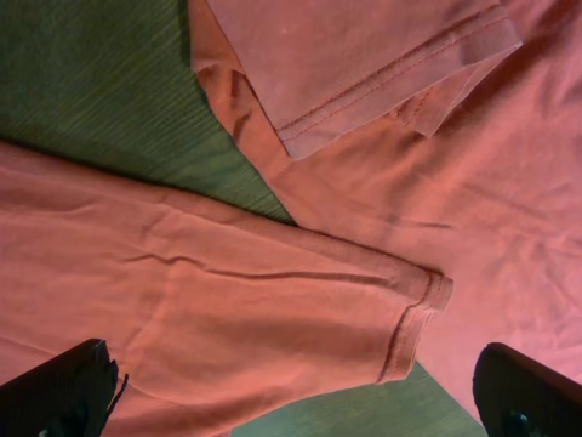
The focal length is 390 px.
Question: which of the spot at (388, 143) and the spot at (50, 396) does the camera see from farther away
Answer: The spot at (388, 143)

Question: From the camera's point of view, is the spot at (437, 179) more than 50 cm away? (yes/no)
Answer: No

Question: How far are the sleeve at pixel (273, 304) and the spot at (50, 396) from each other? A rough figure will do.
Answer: Roughly 17 cm

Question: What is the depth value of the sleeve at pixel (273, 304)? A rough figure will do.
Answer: Roughly 23 cm

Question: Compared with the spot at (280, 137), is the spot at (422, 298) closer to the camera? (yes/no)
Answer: No

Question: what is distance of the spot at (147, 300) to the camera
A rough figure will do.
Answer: Roughly 24 cm

